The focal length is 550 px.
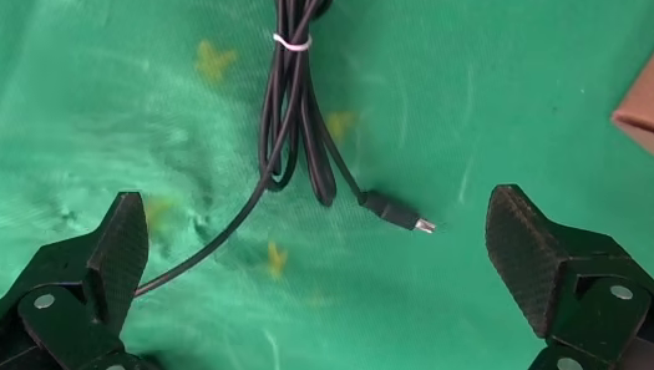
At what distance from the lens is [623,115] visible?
0.250 m

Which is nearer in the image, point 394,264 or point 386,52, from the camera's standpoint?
point 386,52

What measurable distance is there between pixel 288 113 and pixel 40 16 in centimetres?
8.1

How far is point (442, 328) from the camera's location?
0.880 feet

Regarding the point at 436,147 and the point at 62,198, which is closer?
the point at 62,198

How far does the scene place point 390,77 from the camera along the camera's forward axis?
20.5cm

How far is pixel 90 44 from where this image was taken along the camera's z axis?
0.160 meters

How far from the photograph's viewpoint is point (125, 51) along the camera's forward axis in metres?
0.165

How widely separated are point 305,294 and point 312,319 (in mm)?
14

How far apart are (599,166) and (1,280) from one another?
258mm

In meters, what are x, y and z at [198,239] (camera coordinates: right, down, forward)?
(-0.048, 0.020, 0.199)

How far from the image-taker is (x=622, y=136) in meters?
0.264

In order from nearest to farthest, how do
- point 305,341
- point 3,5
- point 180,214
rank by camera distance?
point 3,5 < point 180,214 < point 305,341

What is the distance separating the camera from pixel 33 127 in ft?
0.532

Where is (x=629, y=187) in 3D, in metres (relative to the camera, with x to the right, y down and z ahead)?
(0.148, 0.001, 0.279)

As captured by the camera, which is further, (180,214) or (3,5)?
(180,214)

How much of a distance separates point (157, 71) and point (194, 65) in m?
0.012

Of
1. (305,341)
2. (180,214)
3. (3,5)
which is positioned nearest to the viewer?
(3,5)

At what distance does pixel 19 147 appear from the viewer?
0.163 m

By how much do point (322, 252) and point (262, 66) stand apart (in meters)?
0.081

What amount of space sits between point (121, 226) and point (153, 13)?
0.075 m

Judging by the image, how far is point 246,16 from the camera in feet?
0.576

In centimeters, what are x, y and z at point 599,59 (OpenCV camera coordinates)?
(11.6, -5.4, 24.0)
